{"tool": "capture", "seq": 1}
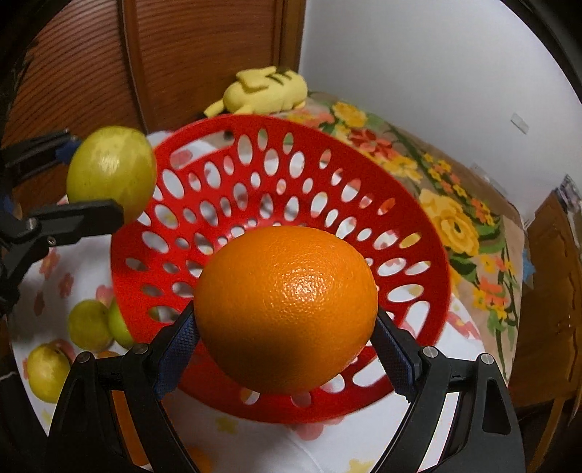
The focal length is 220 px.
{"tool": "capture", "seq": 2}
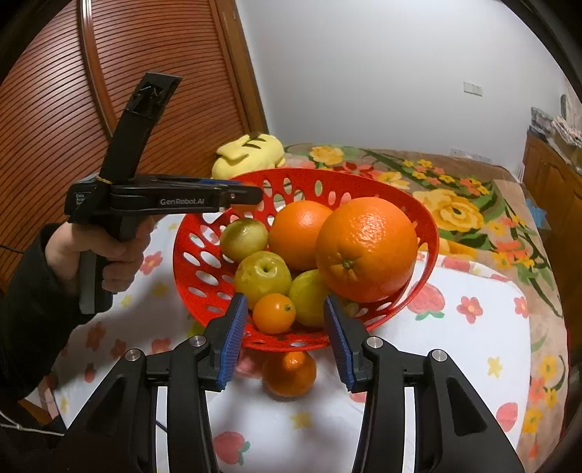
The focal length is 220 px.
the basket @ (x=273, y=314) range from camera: 0.168 metres
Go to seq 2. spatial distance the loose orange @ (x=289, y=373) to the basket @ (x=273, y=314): 0.050 metres
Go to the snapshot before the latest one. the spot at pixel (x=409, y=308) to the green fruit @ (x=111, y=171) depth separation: 0.049 metres
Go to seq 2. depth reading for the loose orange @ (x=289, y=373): 0.151 metres
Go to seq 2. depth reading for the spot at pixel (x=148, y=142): 0.685 metres
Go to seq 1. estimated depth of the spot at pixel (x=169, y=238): 0.174 metres
